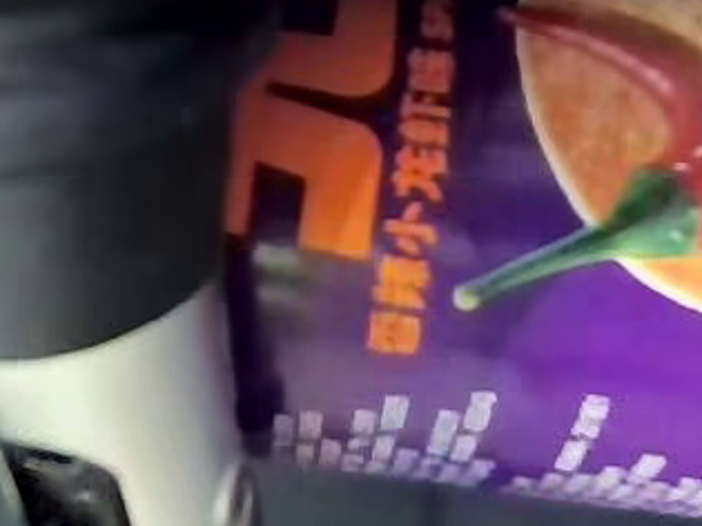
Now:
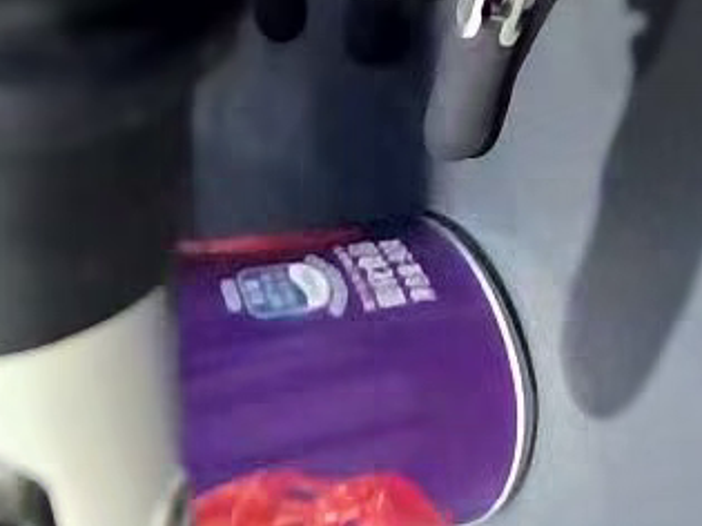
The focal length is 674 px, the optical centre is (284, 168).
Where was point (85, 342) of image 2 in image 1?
on the gripper
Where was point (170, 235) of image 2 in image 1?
on the gripper
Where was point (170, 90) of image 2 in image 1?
on the gripper
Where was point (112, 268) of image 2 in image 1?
on the gripper
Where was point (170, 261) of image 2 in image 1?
on the gripper
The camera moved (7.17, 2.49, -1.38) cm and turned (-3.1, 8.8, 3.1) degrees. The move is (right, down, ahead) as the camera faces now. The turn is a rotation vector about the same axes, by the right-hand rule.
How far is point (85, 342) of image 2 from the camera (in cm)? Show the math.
In image 1: it moves with the camera, so can't triangulate
Estimated depth ≈ 6.2 cm
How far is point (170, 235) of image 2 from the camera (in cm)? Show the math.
In image 1: it moves with the camera, so can't triangulate
Estimated depth ≈ 6.5 cm
